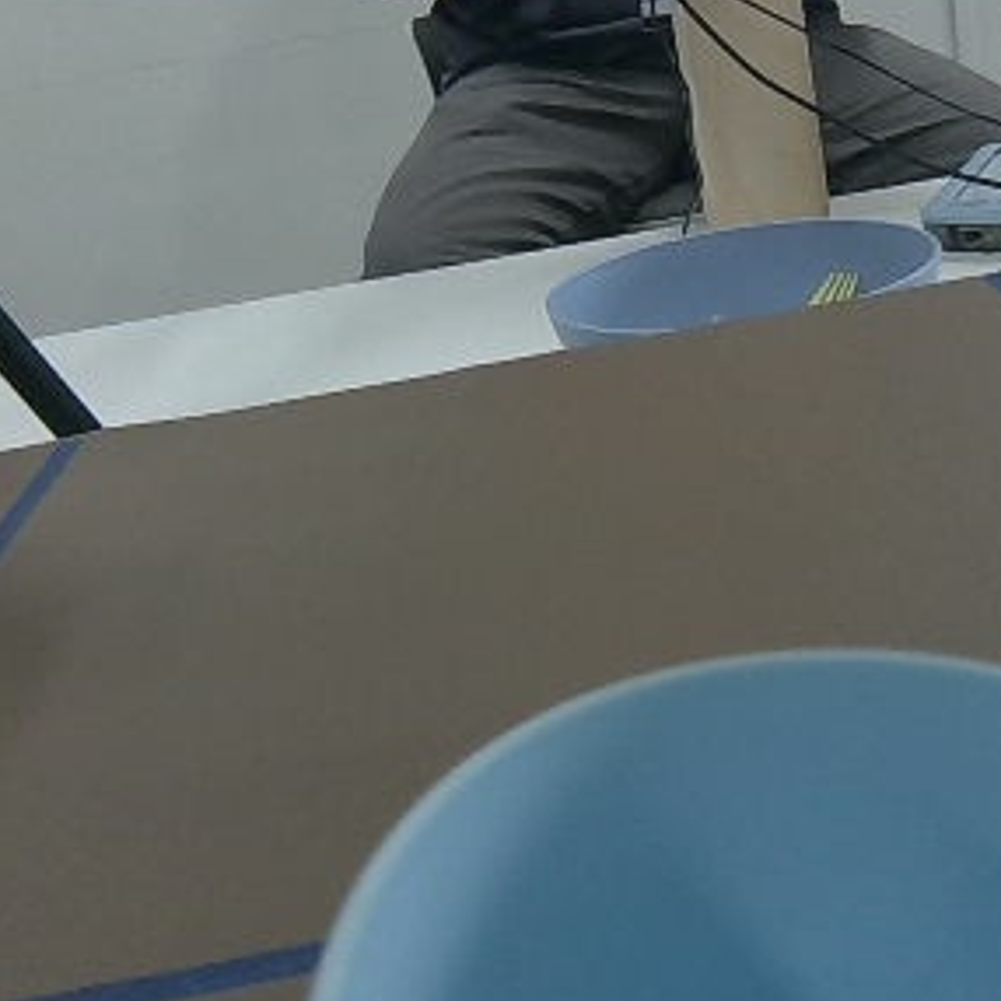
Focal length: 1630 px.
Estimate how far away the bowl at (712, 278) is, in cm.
83.6
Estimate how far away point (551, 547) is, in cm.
50.5
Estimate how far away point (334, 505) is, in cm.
56.7
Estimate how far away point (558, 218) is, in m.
1.487
